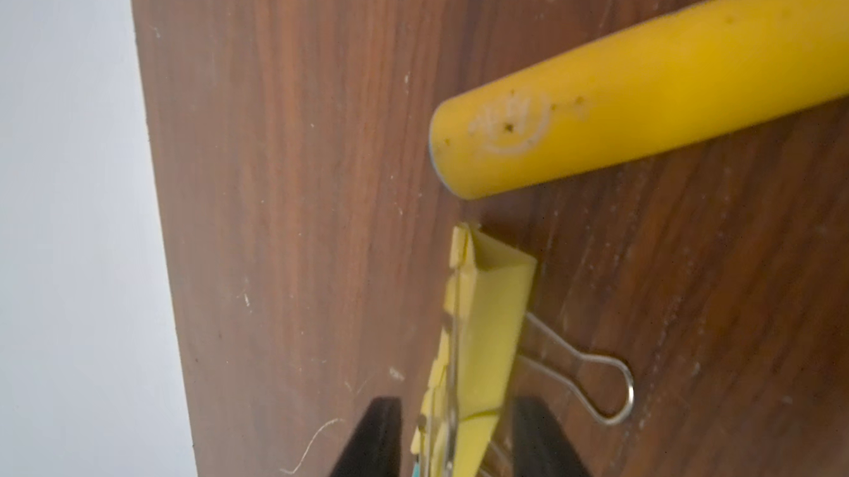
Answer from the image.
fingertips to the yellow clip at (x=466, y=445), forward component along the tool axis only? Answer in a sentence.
Projected onto the approach axis, the distance from the fingertips to the yellow clip at (x=466, y=445) comes to 2.6 centimeters.

